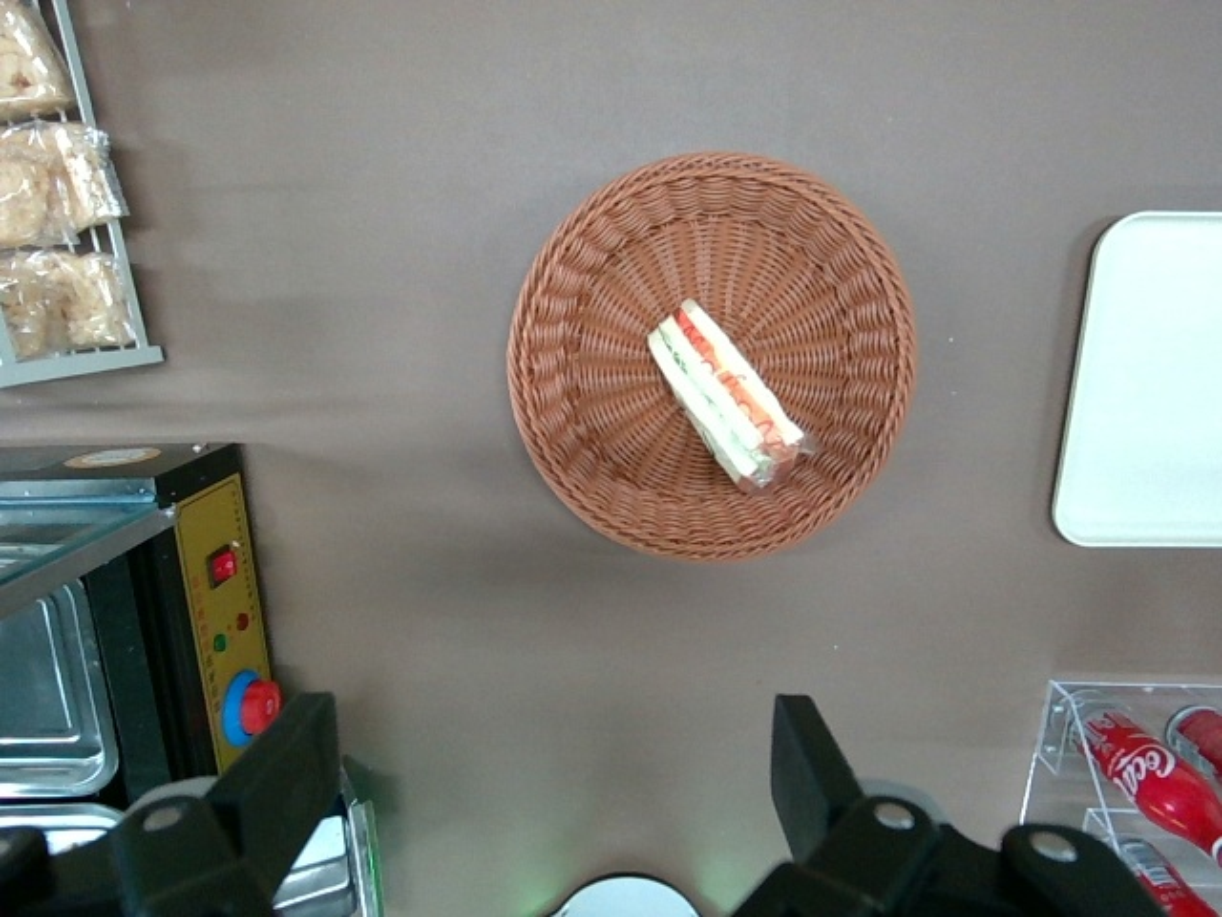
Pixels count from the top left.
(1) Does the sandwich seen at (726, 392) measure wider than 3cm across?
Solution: Yes.
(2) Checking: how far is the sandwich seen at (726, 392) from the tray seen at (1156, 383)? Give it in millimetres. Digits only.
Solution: 367
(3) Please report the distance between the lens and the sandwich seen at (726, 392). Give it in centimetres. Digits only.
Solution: 50.0
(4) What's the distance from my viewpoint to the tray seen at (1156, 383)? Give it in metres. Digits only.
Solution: 0.586
